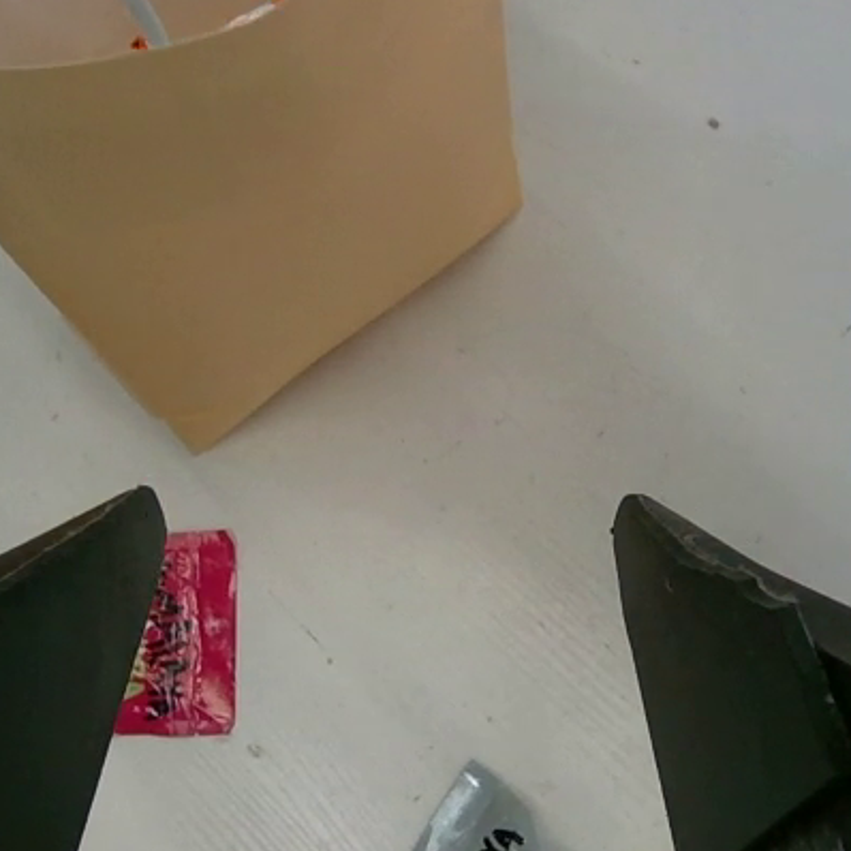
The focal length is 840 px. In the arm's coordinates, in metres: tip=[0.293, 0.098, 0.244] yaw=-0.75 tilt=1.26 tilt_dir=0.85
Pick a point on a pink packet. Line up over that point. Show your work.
Pink packet: pixel (180, 687)
Going straight down, the gripper lands at: (447, 650)
Error right in the image ≈ -0.117 m
Error up in the image ≈ -0.016 m
Image right, in the arm's axes = (cos(yaw), sin(yaw)) = (cos(-0.75), sin(-0.75)) = (0.732, -0.682)
Image up, in the arm's axes = (-sin(yaw), cos(yaw)) = (0.682, 0.732)
Move = error right · image right + error up · image up = -0.117 · (0.732, -0.682) + (-0.016) · (0.682, 0.732) = (-0.097, 0.068) m
New position = tip + move = (0.293, 0.098) + (-0.097, 0.068) = (0.196, 0.166) m
Distance to move = √((-0.097)² + 0.068²) = 0.118 m
Already lined up (within 0.02 m)? 0.118 ≥ 0.02, so no
